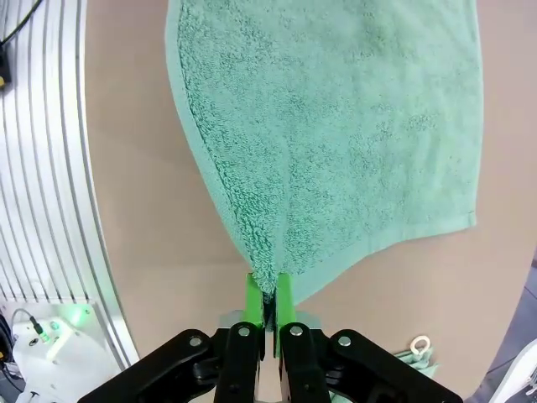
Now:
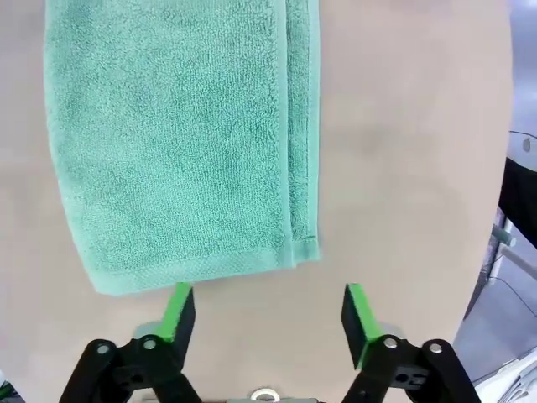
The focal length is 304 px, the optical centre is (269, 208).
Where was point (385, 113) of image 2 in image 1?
[505, 140]
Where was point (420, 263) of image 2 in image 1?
[513, 231]
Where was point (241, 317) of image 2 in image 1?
[428, 270]
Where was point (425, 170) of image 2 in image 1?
[519, 172]
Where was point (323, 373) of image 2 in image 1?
[456, 317]
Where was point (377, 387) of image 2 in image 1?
on the gripper
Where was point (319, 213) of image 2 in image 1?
[476, 196]
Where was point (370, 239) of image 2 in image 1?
[494, 214]
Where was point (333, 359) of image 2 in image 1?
[464, 304]
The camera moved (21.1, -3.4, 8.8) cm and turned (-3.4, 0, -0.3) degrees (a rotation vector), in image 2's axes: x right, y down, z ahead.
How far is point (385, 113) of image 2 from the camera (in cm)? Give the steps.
Match in image 1: (505, 140)
Lens distortion: too large to triangulate
Depth by eye ≈ 19.2 cm
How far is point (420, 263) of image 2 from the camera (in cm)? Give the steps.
Match in image 1: (513, 231)
Lens distortion: too large to triangulate
Depth by eye ≈ 24.2 cm
